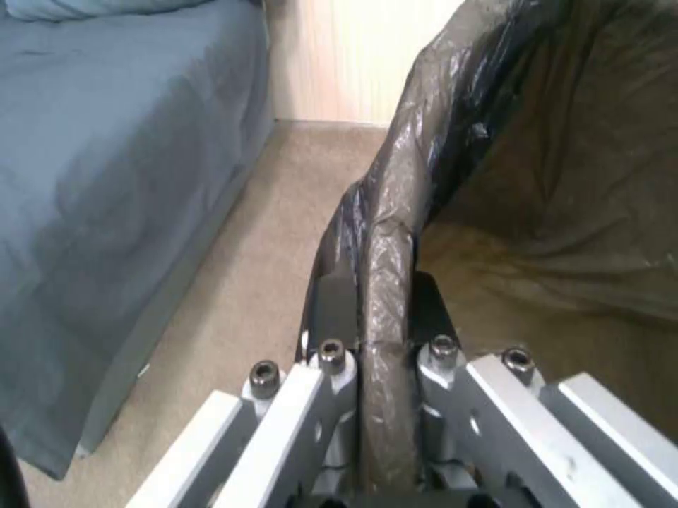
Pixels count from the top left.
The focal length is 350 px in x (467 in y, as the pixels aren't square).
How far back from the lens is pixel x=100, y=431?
roughly 54.5 cm
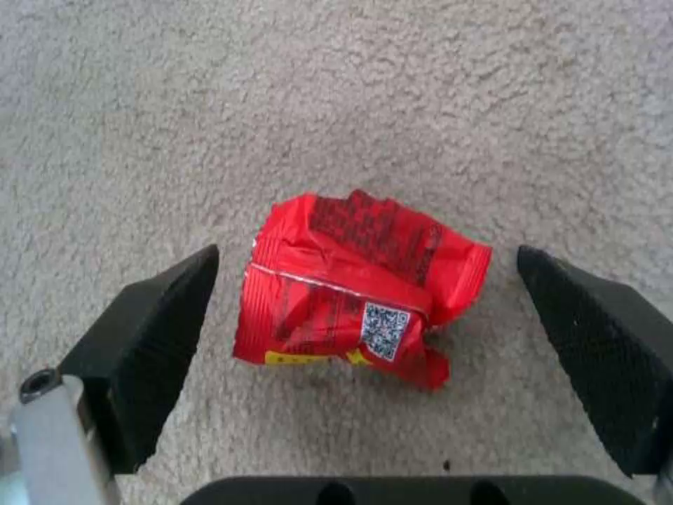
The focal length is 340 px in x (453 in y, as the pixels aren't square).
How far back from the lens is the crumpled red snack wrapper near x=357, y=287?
roughly 10.0 cm
